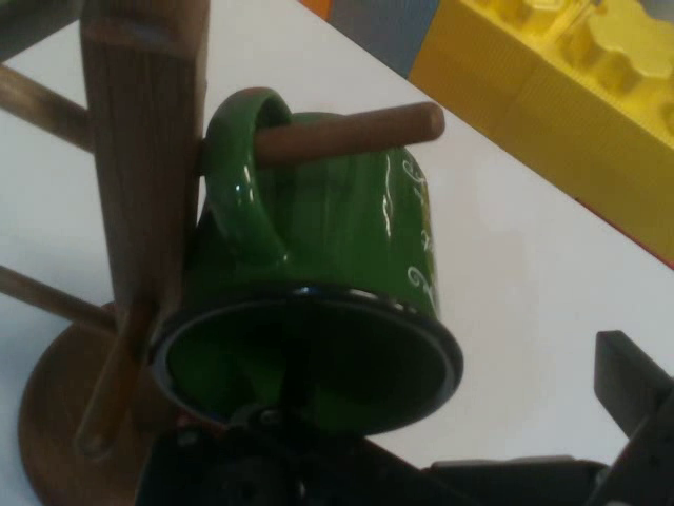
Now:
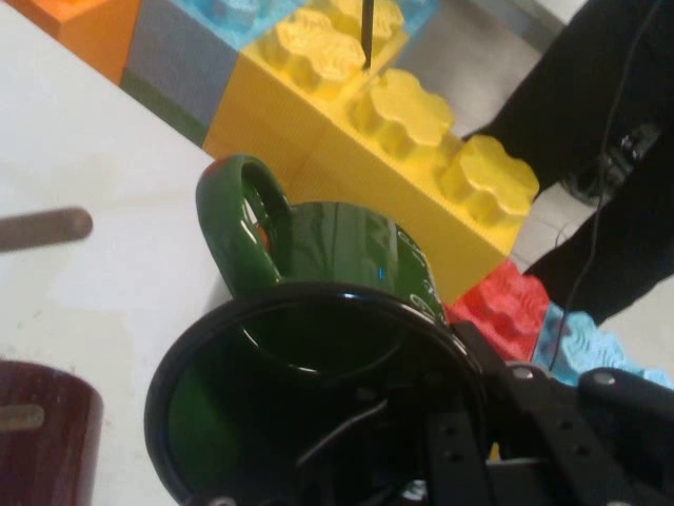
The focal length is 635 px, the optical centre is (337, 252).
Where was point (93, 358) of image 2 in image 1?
hidden
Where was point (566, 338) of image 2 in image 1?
out of view
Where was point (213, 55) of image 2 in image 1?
out of view
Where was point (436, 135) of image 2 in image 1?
[665, 66]
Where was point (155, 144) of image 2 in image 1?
[375, 86]
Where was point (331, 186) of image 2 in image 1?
[537, 129]
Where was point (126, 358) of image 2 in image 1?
hidden
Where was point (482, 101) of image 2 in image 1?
out of view
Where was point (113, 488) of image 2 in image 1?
hidden
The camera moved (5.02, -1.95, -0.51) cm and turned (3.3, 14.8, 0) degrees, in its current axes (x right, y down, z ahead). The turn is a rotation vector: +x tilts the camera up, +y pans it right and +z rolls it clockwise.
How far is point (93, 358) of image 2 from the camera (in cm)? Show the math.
Same point in image 1: hidden, so can't triangulate
Depth ≈ 45.6 cm
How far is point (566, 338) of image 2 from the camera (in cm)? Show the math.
Same point in image 1: out of view, so can't triangulate
Depth ≈ 105.8 cm
